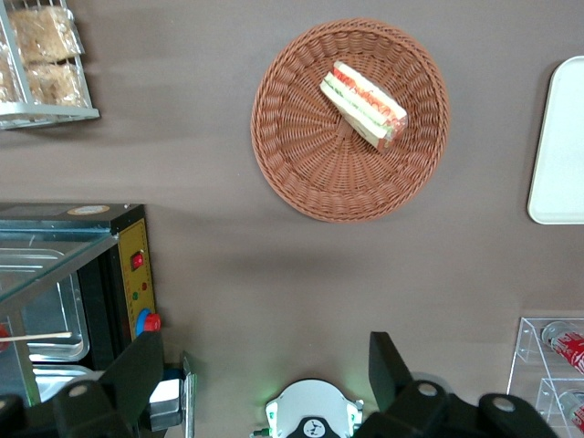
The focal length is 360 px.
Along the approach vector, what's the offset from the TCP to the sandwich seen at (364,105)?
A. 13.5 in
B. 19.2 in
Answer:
A.
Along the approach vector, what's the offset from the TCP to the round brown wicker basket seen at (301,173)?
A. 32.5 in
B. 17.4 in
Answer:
B.
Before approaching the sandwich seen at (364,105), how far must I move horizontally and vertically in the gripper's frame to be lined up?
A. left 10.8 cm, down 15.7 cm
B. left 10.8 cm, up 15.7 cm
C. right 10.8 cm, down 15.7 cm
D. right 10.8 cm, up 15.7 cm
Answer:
D.
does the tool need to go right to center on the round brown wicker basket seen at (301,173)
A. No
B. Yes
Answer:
B.
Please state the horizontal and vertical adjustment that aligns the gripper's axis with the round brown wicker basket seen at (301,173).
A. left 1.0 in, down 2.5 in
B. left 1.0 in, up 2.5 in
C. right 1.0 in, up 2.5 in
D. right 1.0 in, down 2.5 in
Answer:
C.
